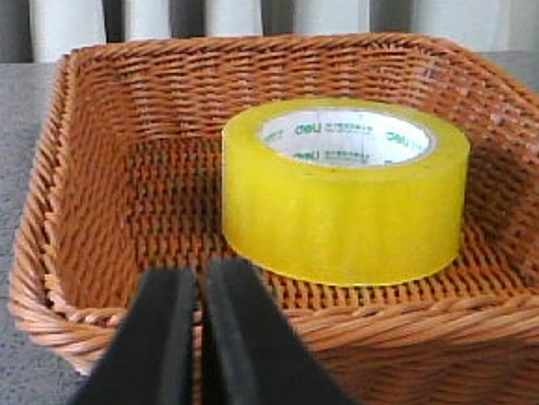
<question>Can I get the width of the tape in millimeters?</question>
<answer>104</answer>
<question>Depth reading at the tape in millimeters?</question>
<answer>368</answer>
